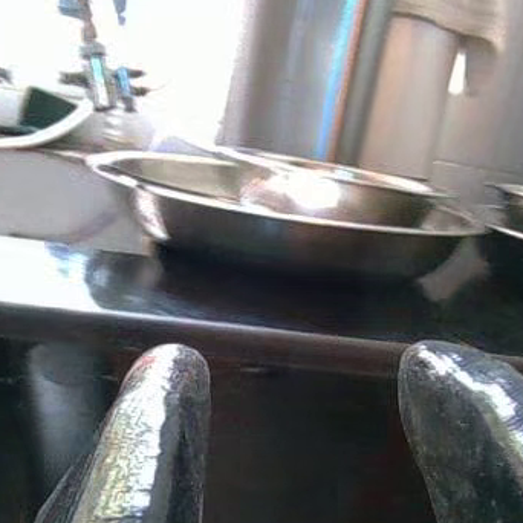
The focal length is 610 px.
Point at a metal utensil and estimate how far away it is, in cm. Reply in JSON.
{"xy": [187, 202], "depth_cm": 24.7}
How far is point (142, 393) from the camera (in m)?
0.077
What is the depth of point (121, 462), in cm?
6.6
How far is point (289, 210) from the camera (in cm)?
30.7
